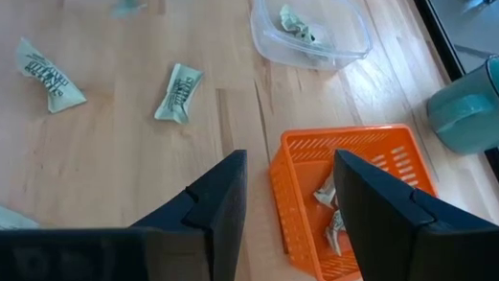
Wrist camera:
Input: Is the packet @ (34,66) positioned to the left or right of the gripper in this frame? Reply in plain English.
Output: Relative to the end effector, the packet @ (34,66) falls on the left.
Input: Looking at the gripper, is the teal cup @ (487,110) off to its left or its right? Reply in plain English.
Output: Aligning the TCP with the teal cup @ (487,110) requires a shift to the right.
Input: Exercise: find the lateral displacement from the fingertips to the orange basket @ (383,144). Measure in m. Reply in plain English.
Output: The arm's lateral step to align the jaws with the orange basket @ (383,144) is 0.108 m to the right.
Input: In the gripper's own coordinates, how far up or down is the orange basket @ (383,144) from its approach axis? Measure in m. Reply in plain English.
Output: The up/down move of the end effector in its own frame that lines it up with the orange basket @ (383,144) is 0.088 m down.
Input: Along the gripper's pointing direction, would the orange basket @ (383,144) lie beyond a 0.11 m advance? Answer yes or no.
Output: Yes.
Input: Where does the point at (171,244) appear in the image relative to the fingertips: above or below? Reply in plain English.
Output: The point at (171,244) appears below the fingertips in the image.
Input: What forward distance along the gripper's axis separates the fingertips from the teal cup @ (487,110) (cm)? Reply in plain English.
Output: Looking down the gripper's axis, the fingertips are behind the teal cup @ (487,110) by 24.1 cm.
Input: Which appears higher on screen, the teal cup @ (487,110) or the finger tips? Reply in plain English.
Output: The teal cup @ (487,110) is higher in the picture.
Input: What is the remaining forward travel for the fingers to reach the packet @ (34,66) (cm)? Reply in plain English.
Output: The approach depth from the fingertips to the packet @ (34,66) is about 12.1 cm.
